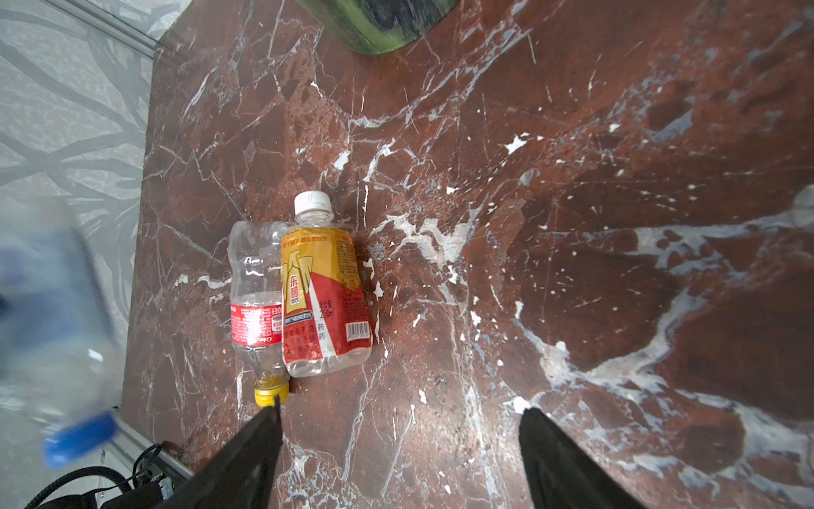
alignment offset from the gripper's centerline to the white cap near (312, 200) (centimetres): 7 left, 2 up
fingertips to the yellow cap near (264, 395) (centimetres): 22
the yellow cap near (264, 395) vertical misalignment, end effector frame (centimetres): 14 down
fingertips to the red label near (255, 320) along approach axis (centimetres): 13
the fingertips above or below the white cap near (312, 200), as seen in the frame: below
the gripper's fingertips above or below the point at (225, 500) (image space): above
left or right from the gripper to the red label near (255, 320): left
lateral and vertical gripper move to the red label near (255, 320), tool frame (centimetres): 11 left, 6 down
